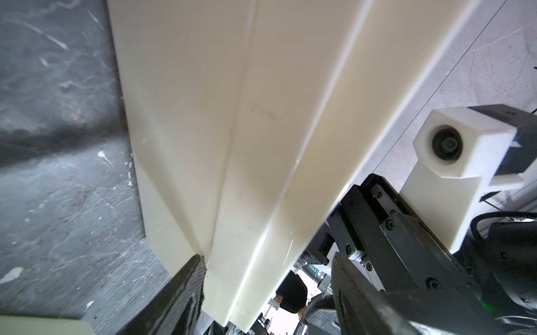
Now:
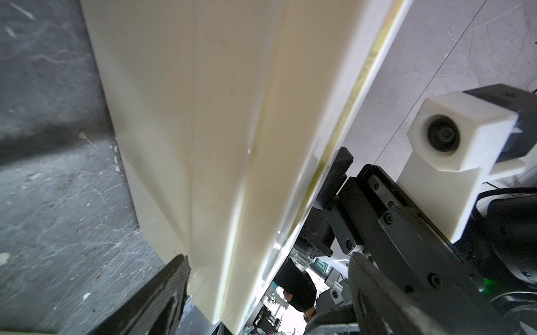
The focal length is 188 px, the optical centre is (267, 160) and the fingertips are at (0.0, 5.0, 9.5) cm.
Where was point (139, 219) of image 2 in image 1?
[146, 229]
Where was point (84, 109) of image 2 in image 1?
[104, 129]
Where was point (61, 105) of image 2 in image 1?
[84, 127]
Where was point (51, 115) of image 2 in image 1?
[73, 137]
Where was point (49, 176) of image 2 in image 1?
[66, 193]
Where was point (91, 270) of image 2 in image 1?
[97, 280]
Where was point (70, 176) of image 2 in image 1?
[86, 192]
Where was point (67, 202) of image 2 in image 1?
[80, 217]
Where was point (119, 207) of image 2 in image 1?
[128, 219]
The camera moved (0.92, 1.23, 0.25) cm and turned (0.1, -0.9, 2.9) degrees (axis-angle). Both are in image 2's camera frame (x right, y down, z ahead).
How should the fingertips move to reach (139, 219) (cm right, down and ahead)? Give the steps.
Same point in image 1: (146, 229)
Lens distortion: small
Corrected for the turn = (146, 229) rotated by (-0.1, 0.9, -2.9) degrees = (154, 235)
Parallax in y = 235 - 219 = 16 px
Pixels from centre = 235 - 160 = 75 px
Depth = (focal length · move down - pixels from centre · move ahead) / parallax = (188 · 1.23 - 75 · 0.25) / 16 = (231.24 - 18.75) / 16 = 212.49 / 16 = 13.3 cm
Right of the camera ≈ -9.1 cm
Down from the camera ≈ 3.9 cm
Offset = (right, down, depth) - fingertips = (-9.1, 3.9, 13.3) - (0.0, 5.0, 9.5) = (-9.1, -1.1, 3.8) cm
Between the fingers? no
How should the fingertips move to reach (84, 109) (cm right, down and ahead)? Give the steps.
Same point in image 1: (104, 129)
Lens distortion: small
Corrected for the turn = (104, 129) rotated by (-0.1, 0.9, -2.9) degrees = (108, 138)
Parallax in y = 138 - 109 = 29 px
Pixels from centre = 138 - 160 = -22 px
Depth = (focal length · move down - pixels from centre · move ahead) / parallax = (188 · 1.23 - (-22) · 0.25) / 29 = (231.24 - (-5.5)) / 29 = 236.74 / 29 = 8.2 cm
Right of the camera = (x - centre x) · depth / focal length = (84 - 267) · 8.2 / 188 = -8.0 cm
Down from the camera = (y - centre y) · depth / focal length = (109 - 160) · 8.2 / 188 = -2.2 cm
Offset = (right, down, depth) - fingertips = (-8.0, -2.2, 8.2) - (0.0, 5.0, 9.5) = (-8.0, -7.2, -1.3) cm
Between the fingers? no
